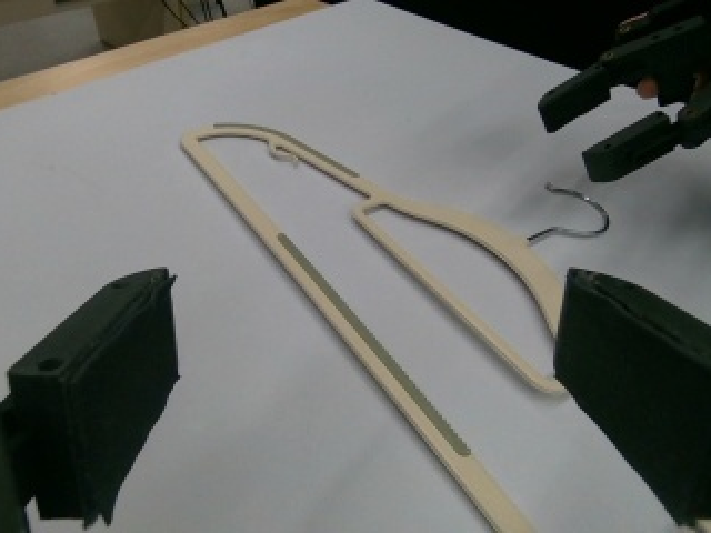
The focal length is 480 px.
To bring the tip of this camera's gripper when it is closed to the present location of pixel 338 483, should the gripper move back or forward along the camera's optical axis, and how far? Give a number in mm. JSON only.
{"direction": "forward", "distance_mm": 72}

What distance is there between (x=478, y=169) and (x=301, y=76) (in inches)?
7.34

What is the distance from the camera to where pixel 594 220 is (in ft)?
1.053

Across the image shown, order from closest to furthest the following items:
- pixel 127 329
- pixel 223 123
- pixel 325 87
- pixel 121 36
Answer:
pixel 127 329
pixel 223 123
pixel 325 87
pixel 121 36

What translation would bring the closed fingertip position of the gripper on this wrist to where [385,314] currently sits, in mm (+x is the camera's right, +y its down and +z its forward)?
(15, 17, 133)

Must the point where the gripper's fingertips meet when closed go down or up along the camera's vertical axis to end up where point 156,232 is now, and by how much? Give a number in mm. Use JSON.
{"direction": "up", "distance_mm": 28}

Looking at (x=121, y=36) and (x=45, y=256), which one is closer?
(x=45, y=256)

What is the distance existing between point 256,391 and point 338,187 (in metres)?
0.157

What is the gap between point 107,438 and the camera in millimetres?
68

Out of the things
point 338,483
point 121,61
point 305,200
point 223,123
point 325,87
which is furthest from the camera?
point 121,61

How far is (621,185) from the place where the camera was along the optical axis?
0.352 metres

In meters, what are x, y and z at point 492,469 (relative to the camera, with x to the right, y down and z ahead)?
(0.054, 0.081, 0.197)

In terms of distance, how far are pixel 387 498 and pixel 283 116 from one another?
0.290 m

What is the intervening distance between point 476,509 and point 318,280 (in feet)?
0.417

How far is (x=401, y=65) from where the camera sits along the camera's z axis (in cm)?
46.4

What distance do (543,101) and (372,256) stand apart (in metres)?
0.145

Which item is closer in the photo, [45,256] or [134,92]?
[45,256]

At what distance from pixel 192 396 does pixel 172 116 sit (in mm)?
245

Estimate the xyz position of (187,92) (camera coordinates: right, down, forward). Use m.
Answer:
(-0.140, -0.145, 0.389)

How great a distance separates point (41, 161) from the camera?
1.002ft

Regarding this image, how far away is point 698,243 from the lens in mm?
315

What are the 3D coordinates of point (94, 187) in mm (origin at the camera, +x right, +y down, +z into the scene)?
(-166, -50, 292)

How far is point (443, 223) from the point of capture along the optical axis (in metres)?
0.297

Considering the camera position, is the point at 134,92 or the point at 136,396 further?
the point at 134,92

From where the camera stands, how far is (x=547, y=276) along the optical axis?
27.2 cm

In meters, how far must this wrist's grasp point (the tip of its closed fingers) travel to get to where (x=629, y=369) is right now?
0.056

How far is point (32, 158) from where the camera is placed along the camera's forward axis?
30.7cm
